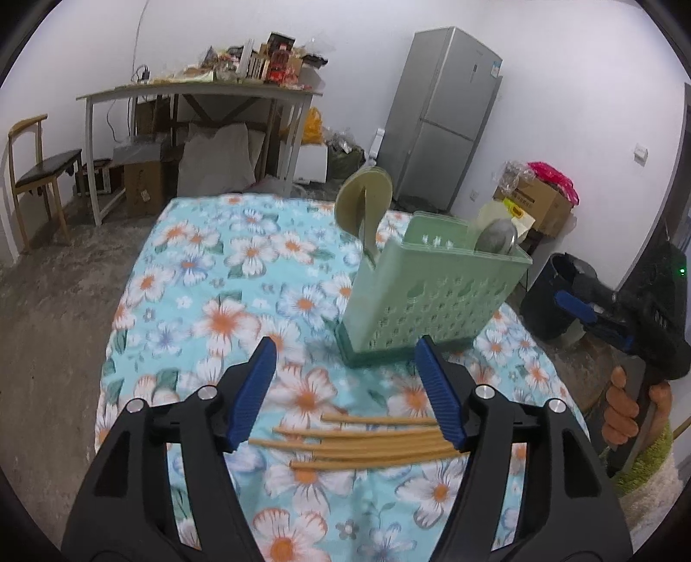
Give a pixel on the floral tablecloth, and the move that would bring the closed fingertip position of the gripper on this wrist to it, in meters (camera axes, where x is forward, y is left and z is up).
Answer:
(207, 277), offset (0.142, 0.157, 0.032)

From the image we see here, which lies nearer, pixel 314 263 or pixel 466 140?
pixel 314 263

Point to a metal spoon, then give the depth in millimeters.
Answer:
(497,236), 238 millimeters

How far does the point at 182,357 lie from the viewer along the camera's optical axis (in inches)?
7.44

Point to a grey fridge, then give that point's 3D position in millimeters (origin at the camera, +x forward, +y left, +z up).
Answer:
[445,113], at (1707, -775, 1274)

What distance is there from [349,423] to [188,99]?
7.263 feet

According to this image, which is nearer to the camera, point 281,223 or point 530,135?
point 281,223

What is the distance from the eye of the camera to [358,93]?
198.7cm

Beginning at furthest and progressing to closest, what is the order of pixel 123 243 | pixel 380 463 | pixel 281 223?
1. pixel 123 243
2. pixel 281 223
3. pixel 380 463

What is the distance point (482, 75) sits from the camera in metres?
1.505

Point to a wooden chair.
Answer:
(39, 164)

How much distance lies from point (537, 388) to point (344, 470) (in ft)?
0.964

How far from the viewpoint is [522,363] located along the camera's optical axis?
1.015 feet

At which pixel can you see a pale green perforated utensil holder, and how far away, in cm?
(428,294), 21.8 cm

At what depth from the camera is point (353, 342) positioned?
248 mm

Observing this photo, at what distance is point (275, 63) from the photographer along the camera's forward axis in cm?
112.1

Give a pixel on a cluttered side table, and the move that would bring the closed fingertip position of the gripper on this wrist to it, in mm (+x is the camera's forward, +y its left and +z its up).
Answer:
(203, 91), offset (651, 592, 792)

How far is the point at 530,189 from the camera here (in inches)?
50.73

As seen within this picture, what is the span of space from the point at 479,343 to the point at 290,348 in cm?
25.4

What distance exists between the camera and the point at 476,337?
0.314 m

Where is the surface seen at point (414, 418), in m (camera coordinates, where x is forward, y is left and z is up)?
(0.214, -0.062, -0.132)

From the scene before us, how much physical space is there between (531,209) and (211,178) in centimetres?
193.7

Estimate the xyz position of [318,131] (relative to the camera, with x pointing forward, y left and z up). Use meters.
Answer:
(1.880, 0.230, 1.138)
